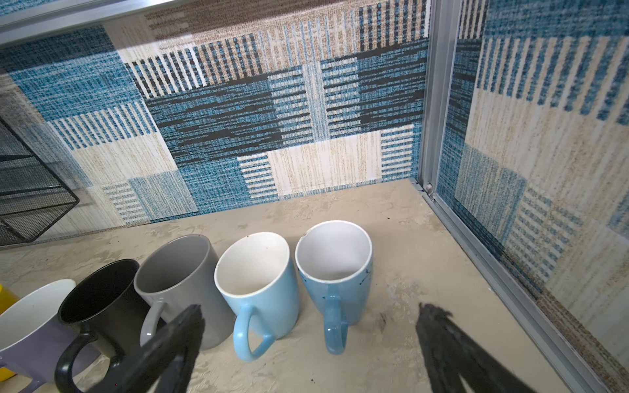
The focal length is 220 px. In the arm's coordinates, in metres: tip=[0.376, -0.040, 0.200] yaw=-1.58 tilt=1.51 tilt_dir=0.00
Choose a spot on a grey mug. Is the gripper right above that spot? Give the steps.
Grey mug: pixel (188, 285)
Spot straight below the gripper: below the picture
Gap right in the picture ≈ -0.137 m
Gap up in the picture ≈ 0.095 m
Picture right, in the arm's axes = (cos(yaw), sin(yaw)) = (cos(-1.58), sin(-1.58)) = (-0.009, -1.000)
Picture up, in the arm's axes = (-sin(yaw), cos(yaw)) = (1.000, -0.009)
Move = gap right * picture right + gap up * picture up = -0.137 * (-0.009, -1.000) + 0.095 * (1.000, -0.009) = (0.096, 0.136) m
Goal = tip + move = (0.376, -0.040) + (0.096, 0.136) = (0.472, 0.096) m
Distance to move = sqrt(0.096^2 + 0.136^2) = 0.166 m
Lined up (within 0.02 m)? 0.166 >= 0.02, so no
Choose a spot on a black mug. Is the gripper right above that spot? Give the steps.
Black mug: pixel (112, 332)
Spot straight below the gripper: below the picture
Gap right in the picture ≈ -0.242 m
Gap up in the picture ≈ 0.085 m
Picture right, in the arm's axes = (cos(yaw), sin(yaw)) = (cos(-1.58), sin(-1.58)) = (-0.009, -1.000)
Picture up, in the arm's axes = (-sin(yaw), cos(yaw)) = (1.000, -0.009)
Move = gap right * picture right + gap up * picture up = -0.242 * (-0.009, -1.000) + 0.085 * (1.000, -0.009) = (0.087, 0.241) m
Goal = tip + move = (0.376, -0.040) + (0.087, 0.241) = (0.463, 0.201) m
Distance to move = sqrt(0.087^2 + 0.241^2) = 0.256 m
Lined up (within 0.02 m)? 0.256 >= 0.02, so no
